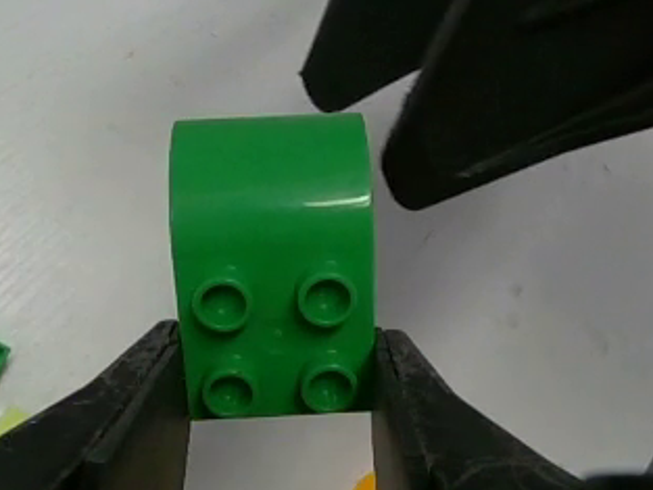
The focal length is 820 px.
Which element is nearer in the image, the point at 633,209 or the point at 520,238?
the point at 520,238

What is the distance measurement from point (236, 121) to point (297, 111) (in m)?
0.225

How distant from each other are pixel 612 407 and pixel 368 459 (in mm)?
138

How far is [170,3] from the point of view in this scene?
1.127 ft

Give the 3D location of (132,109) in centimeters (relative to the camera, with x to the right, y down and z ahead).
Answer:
(-7.6, -5.3, 32.2)

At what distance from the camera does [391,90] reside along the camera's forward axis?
0.387 meters

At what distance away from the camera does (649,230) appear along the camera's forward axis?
44.0 cm

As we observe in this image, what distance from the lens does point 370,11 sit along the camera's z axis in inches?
7.53

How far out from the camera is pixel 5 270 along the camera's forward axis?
0.282m

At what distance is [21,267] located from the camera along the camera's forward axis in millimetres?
285

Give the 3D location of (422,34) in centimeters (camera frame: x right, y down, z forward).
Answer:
(2.3, -5.0, 19.6)

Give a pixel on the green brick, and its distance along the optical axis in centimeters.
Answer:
(276,247), 12.7 centimeters

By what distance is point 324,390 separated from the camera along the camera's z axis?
0.138 metres

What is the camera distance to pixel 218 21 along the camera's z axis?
0.352m

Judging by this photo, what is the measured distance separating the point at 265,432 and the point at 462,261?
125 millimetres

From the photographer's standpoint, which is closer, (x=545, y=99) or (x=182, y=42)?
(x=545, y=99)

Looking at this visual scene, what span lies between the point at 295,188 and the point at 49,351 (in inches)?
7.27

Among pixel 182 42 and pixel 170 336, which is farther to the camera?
pixel 182 42
